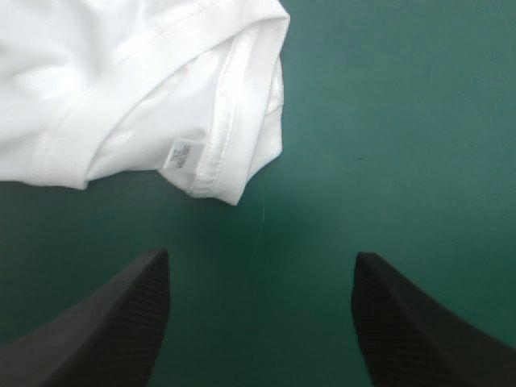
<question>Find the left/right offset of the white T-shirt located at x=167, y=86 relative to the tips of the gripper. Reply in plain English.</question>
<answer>With respect to the gripper tips, the lateral displacement of the white T-shirt located at x=167, y=86 is 4.8 centimeters to the left.</answer>
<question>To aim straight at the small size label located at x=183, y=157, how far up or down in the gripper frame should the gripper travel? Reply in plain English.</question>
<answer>Aligning the fingers with the small size label located at x=183, y=157, as seen in the wrist camera, takes a vertical move of 1.8 centimeters up.</answer>
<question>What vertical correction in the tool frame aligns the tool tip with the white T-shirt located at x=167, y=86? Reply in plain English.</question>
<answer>Relative to where the jaws point in the wrist view, the white T-shirt located at x=167, y=86 is 4.3 centimeters up.</answer>
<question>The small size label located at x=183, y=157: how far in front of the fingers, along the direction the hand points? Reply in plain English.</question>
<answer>Along the gripper's pointing direction, the small size label located at x=183, y=157 lies ahead of the fingertips by 6.5 centimeters.</answer>
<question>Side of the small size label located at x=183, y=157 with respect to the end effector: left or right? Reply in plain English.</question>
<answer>The small size label located at x=183, y=157 lies to the gripper's left.</answer>
